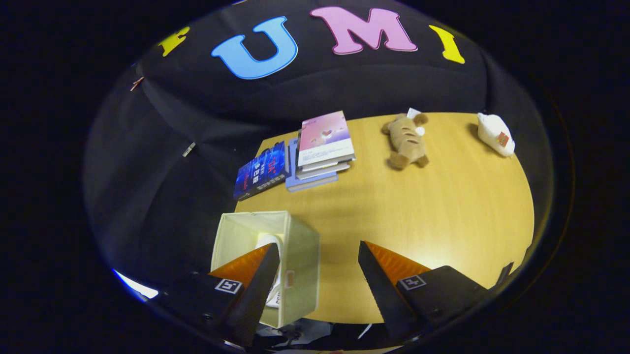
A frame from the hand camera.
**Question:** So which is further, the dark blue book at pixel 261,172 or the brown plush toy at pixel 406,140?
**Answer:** Probably the dark blue book.

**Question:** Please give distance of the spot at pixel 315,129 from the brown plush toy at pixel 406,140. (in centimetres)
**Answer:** Roughly 30.4 cm.

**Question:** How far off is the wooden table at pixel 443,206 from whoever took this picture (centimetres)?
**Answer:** Looks like 31.7 cm.

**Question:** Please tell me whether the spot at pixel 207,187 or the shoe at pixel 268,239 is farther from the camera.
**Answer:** The more distant is the spot at pixel 207,187.

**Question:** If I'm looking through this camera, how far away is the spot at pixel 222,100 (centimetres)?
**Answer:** 58.1 cm or so.

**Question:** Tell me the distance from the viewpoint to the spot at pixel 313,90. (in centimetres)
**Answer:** The depth is 56.4 cm.

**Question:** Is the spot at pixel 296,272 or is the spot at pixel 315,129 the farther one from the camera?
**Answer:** The spot at pixel 315,129 lies farther out.

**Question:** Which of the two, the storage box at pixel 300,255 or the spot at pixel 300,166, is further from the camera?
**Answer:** The farther one is the spot at pixel 300,166.

